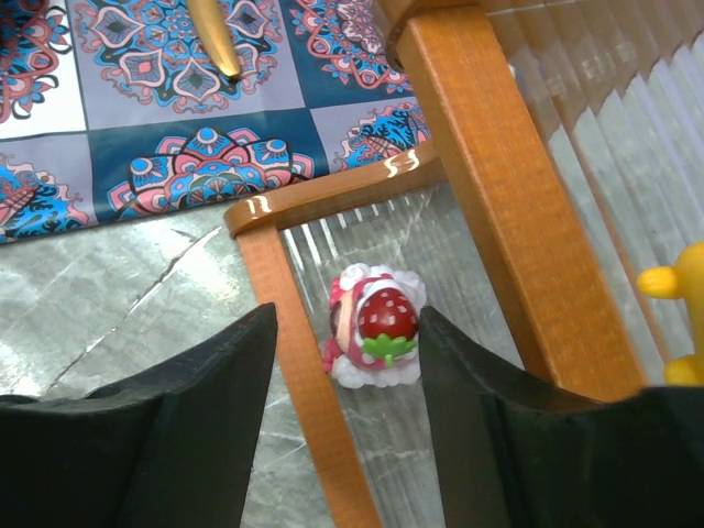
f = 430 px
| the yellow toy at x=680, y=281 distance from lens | 9.2 cm. |
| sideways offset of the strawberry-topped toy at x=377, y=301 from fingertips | Right: 1.1 cm. |
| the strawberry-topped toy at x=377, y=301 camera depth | 14.6 cm. |
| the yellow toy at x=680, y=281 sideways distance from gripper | Right: 7.4 cm. |
